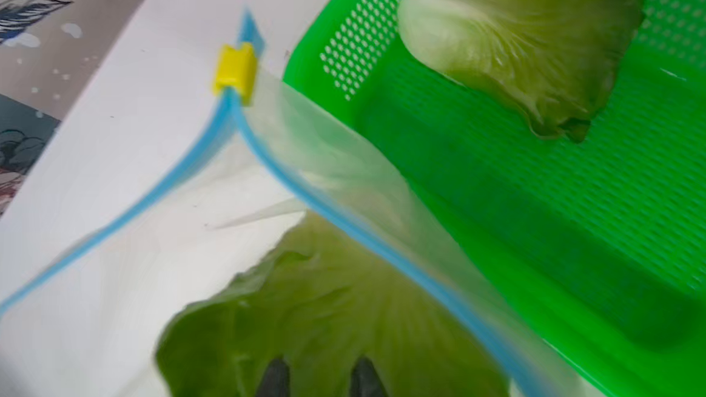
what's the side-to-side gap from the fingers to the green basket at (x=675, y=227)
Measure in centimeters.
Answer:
27 centimeters right.
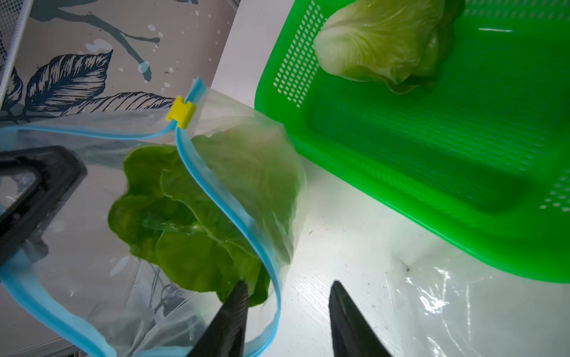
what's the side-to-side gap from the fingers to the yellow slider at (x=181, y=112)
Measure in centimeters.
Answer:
6 centimeters left.
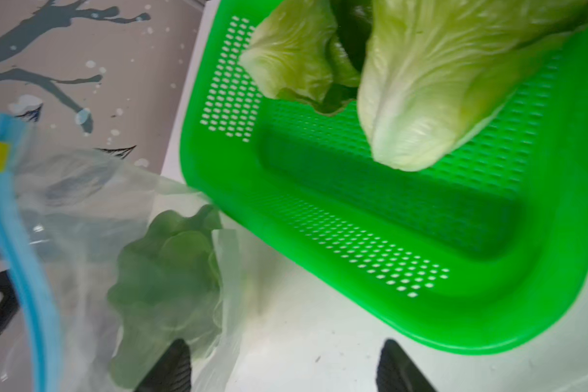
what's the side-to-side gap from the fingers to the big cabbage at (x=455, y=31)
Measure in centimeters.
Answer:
9 centimeters right.
